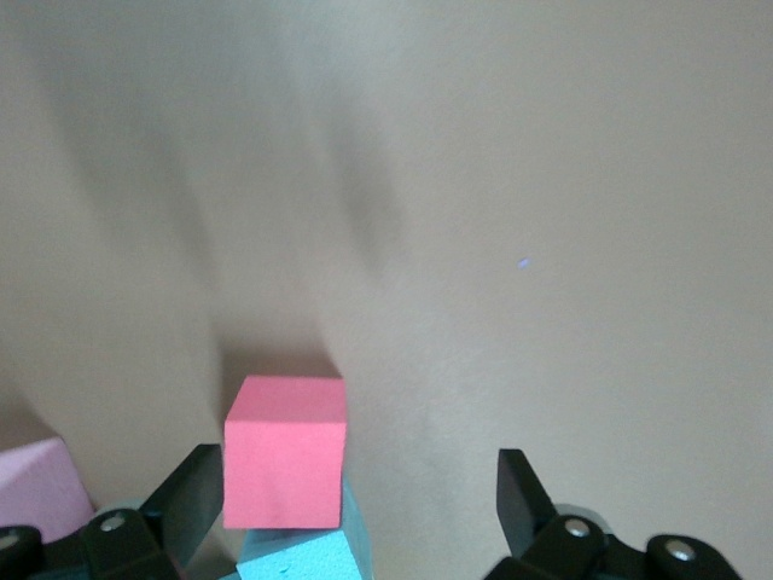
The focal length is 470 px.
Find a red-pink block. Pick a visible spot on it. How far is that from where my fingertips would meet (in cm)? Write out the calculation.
Where the fingertips would meet: pixel (360, 472), depth ≈ 16.4 cm
Red-pink block: pixel (285, 422), depth ≈ 21.8 cm
Forward = object depth − fingertip depth = 21.8 − 16.4 = 5.4 cm
Right of the fingertips ≈ -3.8 cm
Down from the fingertips ≈ -0.3 cm
Total distance = √(forward² + right² + down²) = √(5.4² + (-3.8)² + (-0.3)²) = 6.6 cm
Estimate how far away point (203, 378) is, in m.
0.278
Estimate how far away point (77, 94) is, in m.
0.243
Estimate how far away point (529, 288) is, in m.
0.288
